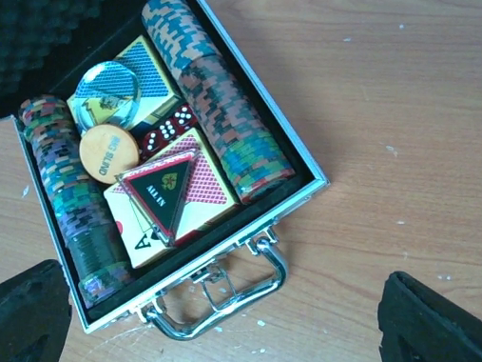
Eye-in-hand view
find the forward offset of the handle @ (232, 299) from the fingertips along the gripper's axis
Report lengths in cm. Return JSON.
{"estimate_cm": 11.2}
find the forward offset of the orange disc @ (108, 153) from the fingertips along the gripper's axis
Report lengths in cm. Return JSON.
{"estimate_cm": 18.6}
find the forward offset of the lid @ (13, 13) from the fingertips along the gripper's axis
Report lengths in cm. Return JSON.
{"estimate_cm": 21.2}
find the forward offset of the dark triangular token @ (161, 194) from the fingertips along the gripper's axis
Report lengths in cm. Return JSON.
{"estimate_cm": 15.2}
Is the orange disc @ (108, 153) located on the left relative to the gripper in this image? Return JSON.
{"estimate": true}
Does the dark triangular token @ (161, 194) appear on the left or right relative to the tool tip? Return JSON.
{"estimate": "left"}
